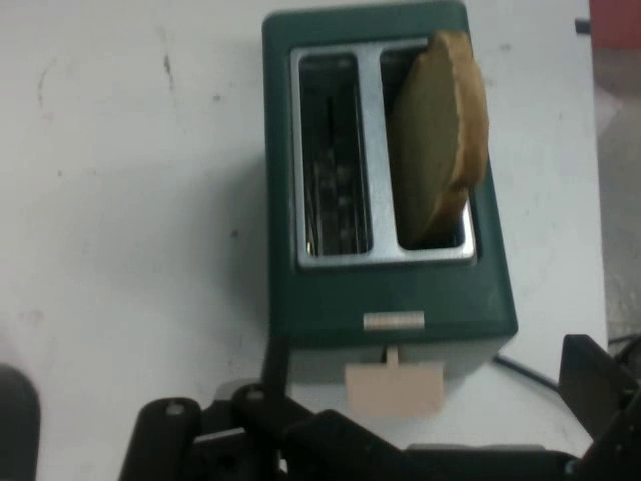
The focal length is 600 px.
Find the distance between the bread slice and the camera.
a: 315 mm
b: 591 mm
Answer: a: 315 mm
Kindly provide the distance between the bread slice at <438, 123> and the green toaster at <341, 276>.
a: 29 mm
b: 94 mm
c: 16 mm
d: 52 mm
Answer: b: 94 mm
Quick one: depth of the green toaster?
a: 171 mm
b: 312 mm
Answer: b: 312 mm
